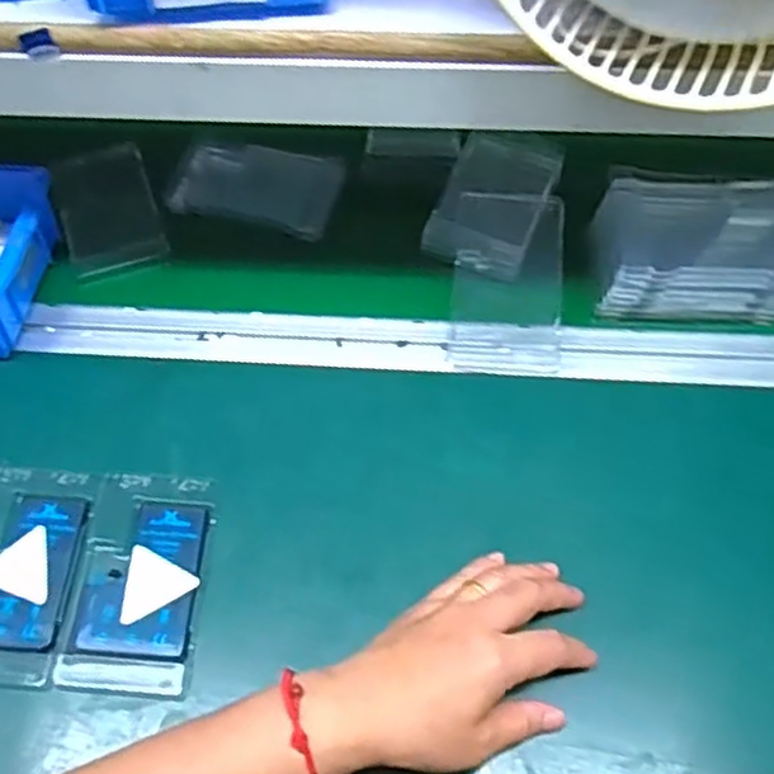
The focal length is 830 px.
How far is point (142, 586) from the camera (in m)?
0.485
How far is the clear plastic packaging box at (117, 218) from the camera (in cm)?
64.5
